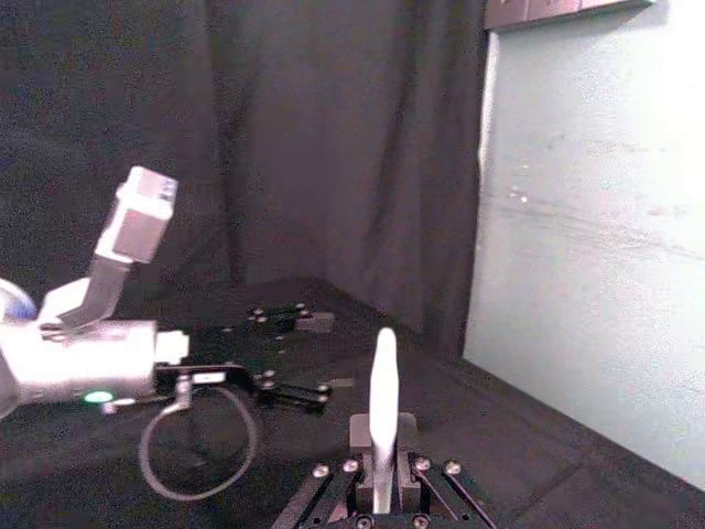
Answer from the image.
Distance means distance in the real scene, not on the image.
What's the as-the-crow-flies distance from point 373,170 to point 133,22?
~452 millimeters
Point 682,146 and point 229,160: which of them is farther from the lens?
Point 229,160
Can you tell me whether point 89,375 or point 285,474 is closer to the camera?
Point 89,375
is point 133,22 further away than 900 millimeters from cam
No
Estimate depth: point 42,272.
~664 millimeters
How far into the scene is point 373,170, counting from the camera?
~843 millimeters
